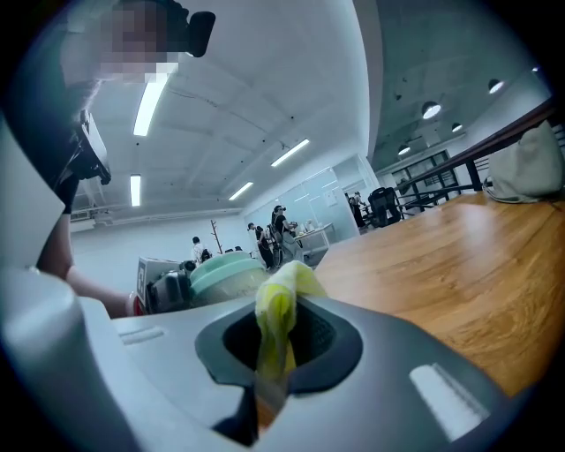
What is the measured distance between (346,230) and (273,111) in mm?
3768

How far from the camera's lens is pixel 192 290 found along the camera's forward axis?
3.65 inches

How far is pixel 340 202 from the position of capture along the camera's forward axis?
3.80m

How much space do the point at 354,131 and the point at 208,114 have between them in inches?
149.40

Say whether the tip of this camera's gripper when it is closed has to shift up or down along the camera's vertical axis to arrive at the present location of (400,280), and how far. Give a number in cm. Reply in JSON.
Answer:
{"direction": "down", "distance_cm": 7.5}

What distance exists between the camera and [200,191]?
178.63 inches

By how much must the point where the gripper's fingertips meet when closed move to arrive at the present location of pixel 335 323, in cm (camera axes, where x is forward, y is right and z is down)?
(-4.3, 3.7, 0.3)

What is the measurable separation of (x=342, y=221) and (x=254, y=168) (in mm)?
3439

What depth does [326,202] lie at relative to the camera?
399.1cm

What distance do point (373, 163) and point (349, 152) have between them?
8.482ft

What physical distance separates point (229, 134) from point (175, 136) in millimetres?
1290

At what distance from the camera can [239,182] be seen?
495.3 centimetres

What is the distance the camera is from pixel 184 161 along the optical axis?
2930 millimetres

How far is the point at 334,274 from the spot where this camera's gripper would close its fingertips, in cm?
40.2

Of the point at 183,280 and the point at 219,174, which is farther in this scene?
the point at 219,174

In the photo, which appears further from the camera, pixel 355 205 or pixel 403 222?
pixel 355 205

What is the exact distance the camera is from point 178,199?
371.6cm

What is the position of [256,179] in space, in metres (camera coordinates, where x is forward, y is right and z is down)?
(5.080, -1.065, -1.798)

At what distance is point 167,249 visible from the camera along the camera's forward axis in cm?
337.5

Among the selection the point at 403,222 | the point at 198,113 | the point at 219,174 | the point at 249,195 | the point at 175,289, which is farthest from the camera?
the point at 249,195

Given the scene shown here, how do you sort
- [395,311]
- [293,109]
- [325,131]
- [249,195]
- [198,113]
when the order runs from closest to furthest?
[395,311], [198,113], [293,109], [325,131], [249,195]

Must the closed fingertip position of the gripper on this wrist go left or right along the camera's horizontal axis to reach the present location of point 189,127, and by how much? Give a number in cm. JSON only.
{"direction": "left", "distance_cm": 200.3}

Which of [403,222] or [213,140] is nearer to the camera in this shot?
[403,222]

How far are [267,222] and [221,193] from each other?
7.506ft

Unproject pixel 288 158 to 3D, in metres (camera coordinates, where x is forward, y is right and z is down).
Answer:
(4.309, 0.170, -2.291)

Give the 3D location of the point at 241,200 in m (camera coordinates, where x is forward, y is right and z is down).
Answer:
(5.686, -1.846, -1.064)

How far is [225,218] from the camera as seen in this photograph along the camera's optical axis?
5.22 metres
